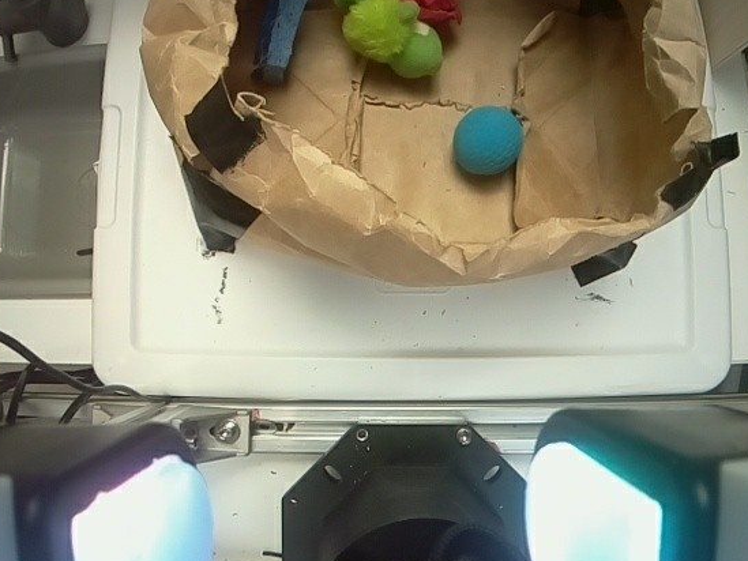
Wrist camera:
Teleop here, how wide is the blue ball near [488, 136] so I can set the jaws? approx. 0.038 metres
